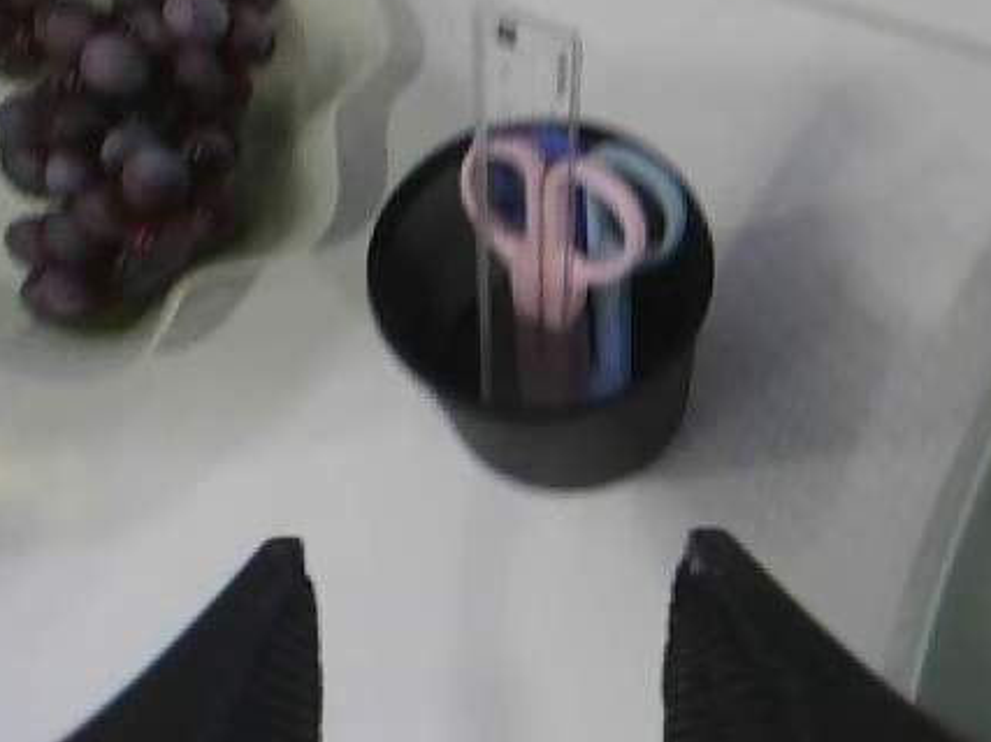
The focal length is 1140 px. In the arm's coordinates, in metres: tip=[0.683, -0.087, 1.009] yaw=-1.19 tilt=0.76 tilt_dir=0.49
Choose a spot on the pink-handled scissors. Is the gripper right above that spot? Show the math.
Pink-handled scissors: at (553, 235)
Where the gripper would land: (552, 665)
Offset right in the image ≈ 0.005 m
Offset up in the image ≈ 0.099 m
Image right, in the arm's axes = (cos(yaw), sin(yaw)) = (cos(-1.19), sin(-1.19)) = (0.372, -0.928)
Image up, in the arm's axes = (-sin(yaw), cos(yaw)) = (0.928, 0.372)
Move = offset right * image right + offset up * image up = 0.005 * (0.372, -0.928) + 0.099 * (0.928, 0.372) = (0.094, 0.032) m
Goal = tip + move = (0.683, -0.087) + (0.094, 0.032) = (0.777, -0.055) m
Length of the move = sqrt(0.094^2 + 0.032^2) = 0.099 m
Lined up (within 0.02 m)? 0.099 >= 0.02, so no
